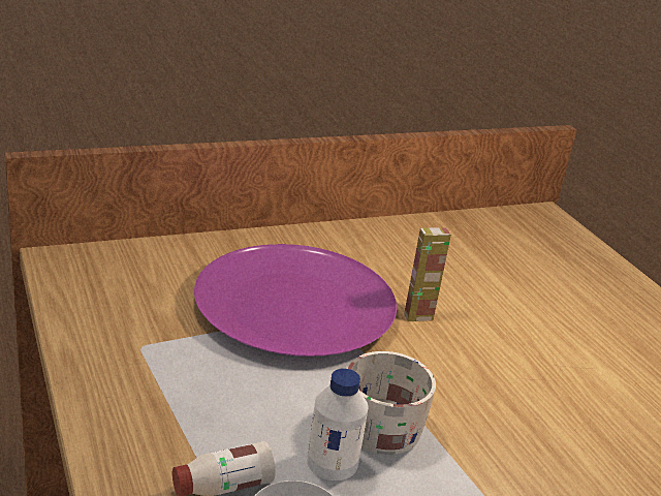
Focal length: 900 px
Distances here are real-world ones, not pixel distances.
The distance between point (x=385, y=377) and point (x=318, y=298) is 9.2 inches.
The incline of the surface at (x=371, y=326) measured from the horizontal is 19°.
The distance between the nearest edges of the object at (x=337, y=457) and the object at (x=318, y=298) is 5.3 inches.
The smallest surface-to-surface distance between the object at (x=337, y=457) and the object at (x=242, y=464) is 1.9 inches.
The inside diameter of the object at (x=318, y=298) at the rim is 10.8 inches.
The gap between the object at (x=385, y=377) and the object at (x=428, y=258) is 7.2 inches.
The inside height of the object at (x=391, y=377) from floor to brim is 2.5 inches.
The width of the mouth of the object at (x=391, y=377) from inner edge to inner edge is 3.6 inches.
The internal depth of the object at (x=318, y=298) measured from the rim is 0.8 inches.
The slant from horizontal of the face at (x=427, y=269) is 90°.
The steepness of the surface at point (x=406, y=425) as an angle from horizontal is 87°.
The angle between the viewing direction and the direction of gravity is 61°.
